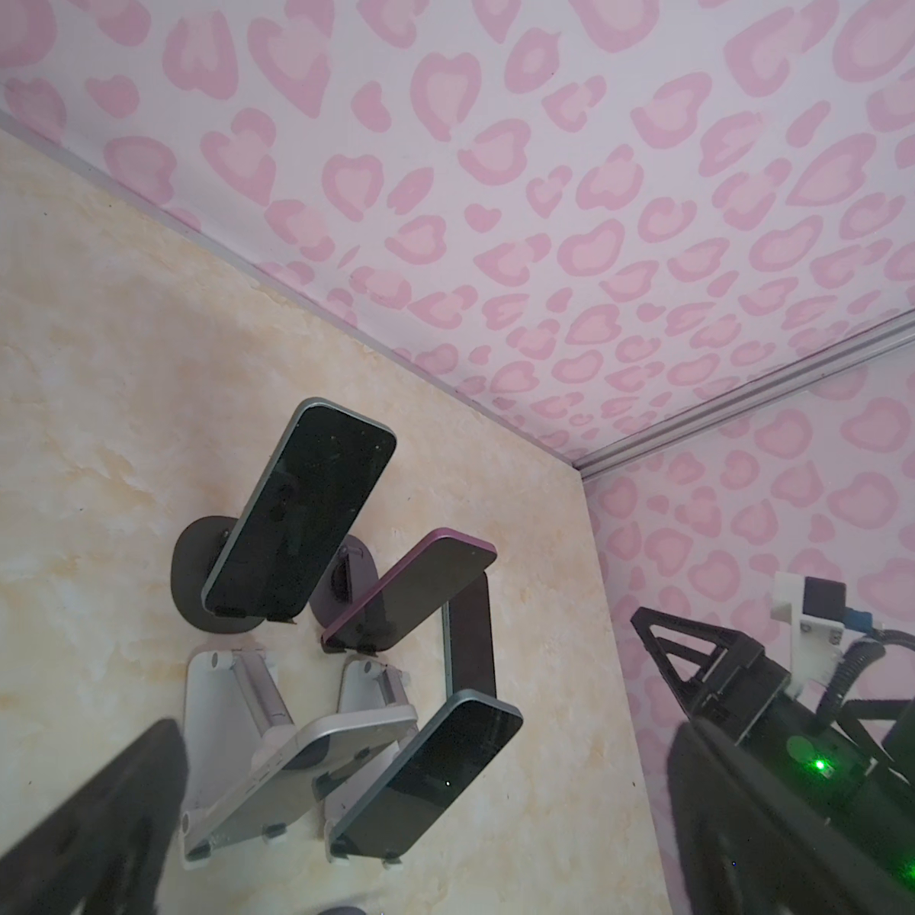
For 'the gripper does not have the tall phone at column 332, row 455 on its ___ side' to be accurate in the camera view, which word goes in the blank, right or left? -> right
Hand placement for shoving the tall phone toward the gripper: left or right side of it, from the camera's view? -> left
